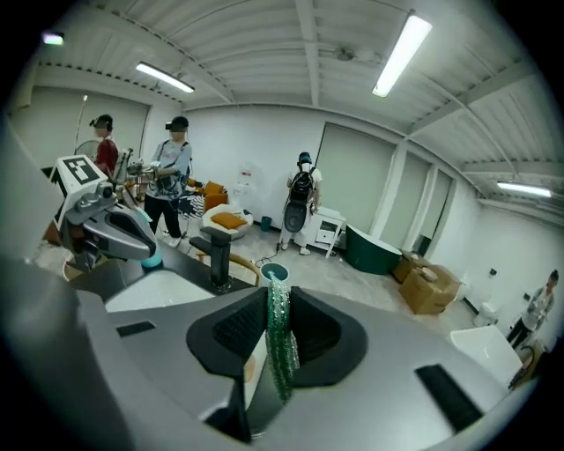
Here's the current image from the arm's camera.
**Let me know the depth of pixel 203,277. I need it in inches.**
About 15.7 inches.

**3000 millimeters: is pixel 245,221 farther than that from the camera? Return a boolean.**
false

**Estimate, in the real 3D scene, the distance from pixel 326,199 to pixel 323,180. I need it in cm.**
It comes to 42.1 centimeters.

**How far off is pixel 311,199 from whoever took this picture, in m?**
I'd estimate 1.929 meters.

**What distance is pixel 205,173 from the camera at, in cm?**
About 318.8 centimeters.

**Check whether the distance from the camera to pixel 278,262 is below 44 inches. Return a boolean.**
false

